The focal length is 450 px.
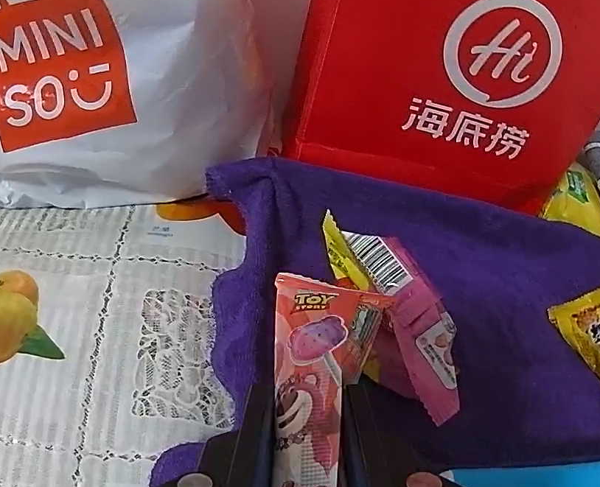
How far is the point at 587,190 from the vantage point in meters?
0.37

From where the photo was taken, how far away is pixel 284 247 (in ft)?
0.92

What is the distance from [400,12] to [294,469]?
0.788 feet

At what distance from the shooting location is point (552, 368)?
10.75 inches

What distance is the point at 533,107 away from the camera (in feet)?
0.91

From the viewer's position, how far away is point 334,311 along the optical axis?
4.80 inches

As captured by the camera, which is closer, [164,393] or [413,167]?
[164,393]

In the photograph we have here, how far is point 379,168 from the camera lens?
0.32 meters

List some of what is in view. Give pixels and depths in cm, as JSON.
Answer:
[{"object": "long pink lollipop packet", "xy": [303, 478], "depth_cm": 8.6}, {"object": "barcode", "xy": [382, 264], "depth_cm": 20.4}]

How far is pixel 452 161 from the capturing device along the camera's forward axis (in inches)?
12.36

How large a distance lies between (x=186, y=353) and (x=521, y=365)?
21.4 cm

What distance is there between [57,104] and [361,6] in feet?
0.58

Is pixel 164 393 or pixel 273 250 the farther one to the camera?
pixel 273 250

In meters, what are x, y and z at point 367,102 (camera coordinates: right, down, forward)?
(0.043, -0.092, 0.281)

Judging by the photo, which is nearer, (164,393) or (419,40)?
(164,393)

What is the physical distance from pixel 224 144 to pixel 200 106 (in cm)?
4.1

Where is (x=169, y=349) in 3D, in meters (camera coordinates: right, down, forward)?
(-0.070, 0.055, 0.229)

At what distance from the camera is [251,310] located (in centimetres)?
21.8
